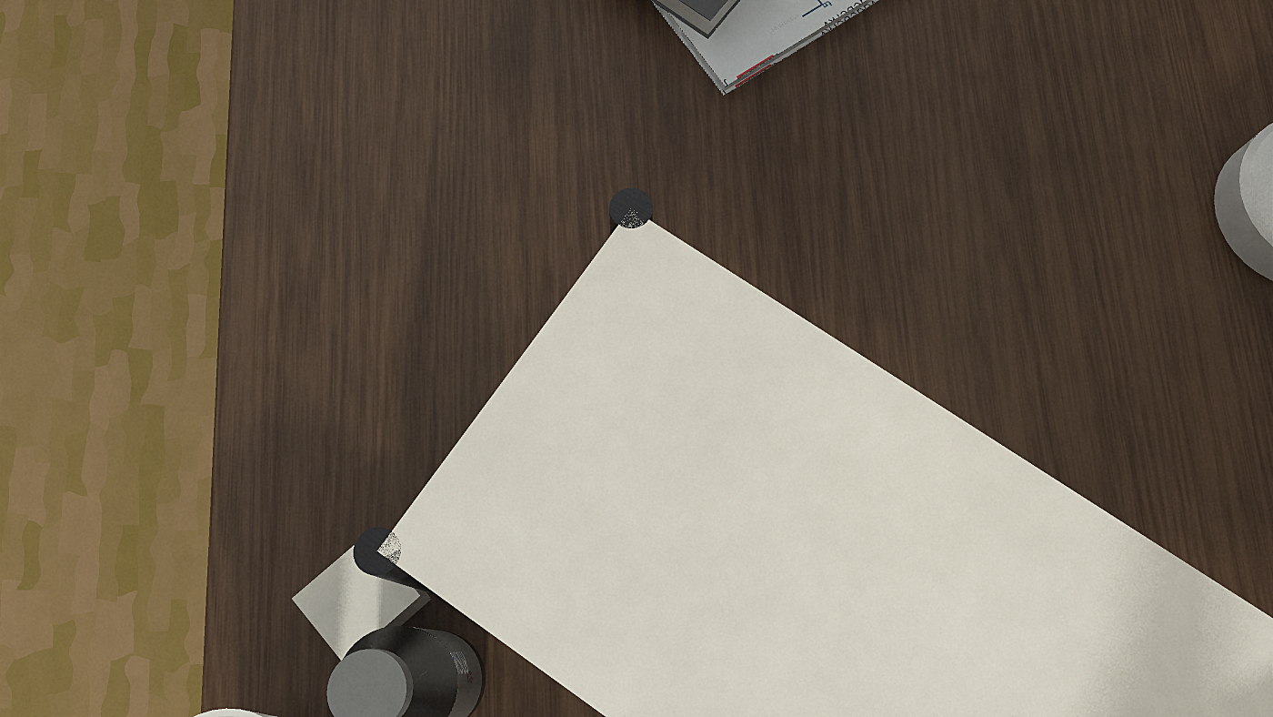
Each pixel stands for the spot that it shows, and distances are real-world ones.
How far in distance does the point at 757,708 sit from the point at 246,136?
0.45 m

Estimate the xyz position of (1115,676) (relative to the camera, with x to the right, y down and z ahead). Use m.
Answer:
(0.176, 0.117, 0.399)

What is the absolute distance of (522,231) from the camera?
2.051ft

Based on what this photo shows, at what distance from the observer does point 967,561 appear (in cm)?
41.0

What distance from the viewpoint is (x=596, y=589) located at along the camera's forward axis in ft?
1.33

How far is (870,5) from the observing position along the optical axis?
66.5cm

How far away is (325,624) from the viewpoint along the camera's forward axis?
53.6 centimetres

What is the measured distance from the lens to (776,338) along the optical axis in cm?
43.2

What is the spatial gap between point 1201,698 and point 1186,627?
0.03 meters

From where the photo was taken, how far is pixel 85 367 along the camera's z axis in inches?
50.05

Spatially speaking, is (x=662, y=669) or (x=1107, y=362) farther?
(x=1107, y=362)

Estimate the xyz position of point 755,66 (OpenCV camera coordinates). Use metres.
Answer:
(0.070, -0.173, 0.641)

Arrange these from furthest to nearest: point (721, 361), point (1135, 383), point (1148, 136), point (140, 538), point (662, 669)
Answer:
point (140, 538) → point (1148, 136) → point (1135, 383) → point (721, 361) → point (662, 669)

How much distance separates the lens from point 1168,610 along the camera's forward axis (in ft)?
1.33

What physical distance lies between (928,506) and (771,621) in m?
0.07

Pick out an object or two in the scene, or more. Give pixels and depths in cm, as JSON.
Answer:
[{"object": "block", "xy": [355, 603], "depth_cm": 53.9}]

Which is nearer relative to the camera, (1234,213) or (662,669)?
(662,669)

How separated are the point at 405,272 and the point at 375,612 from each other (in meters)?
0.19
